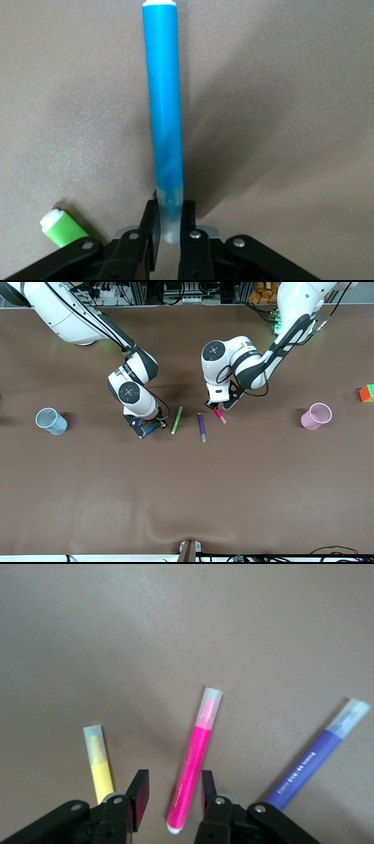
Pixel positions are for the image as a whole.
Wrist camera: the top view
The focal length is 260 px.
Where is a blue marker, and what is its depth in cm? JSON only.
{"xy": [163, 112], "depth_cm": 12.1}
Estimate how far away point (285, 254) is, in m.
0.170
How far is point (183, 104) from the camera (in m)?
0.141
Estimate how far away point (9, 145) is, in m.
0.150
